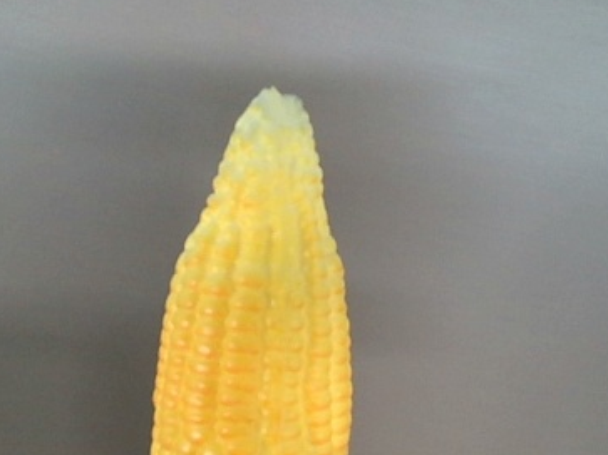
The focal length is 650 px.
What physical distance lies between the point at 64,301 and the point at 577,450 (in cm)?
26.5

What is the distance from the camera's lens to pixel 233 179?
145 mm

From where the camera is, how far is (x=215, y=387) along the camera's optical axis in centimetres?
12.7

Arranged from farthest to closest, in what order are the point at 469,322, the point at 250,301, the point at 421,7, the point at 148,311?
1. the point at 148,311
2. the point at 469,322
3. the point at 421,7
4. the point at 250,301

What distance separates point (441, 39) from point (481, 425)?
0.585ft

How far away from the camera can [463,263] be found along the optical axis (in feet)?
0.963

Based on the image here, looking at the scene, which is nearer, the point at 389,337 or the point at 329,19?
the point at 329,19

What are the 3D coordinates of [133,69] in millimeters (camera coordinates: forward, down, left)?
(300, -71, 77)

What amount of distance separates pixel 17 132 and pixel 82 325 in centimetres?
10.0

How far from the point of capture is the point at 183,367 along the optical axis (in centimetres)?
13.1

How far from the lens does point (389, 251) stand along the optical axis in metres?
0.298

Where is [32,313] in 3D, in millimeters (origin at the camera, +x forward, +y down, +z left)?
(334, 45, 143)

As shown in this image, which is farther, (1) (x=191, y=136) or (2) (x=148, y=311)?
(2) (x=148, y=311)

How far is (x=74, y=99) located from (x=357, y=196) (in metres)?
0.139

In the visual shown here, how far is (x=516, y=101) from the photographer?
0.277 metres

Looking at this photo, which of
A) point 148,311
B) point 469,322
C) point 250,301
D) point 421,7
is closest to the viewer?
point 250,301

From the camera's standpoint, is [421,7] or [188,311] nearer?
[188,311]

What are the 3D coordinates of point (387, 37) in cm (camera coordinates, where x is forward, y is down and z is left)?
(28.0, -7.8, -3.5)

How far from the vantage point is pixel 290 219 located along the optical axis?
0.139m

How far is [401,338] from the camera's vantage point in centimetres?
30.5

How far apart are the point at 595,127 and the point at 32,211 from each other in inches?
10.30

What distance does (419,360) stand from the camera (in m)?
0.306

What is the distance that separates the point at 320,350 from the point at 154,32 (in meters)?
0.207
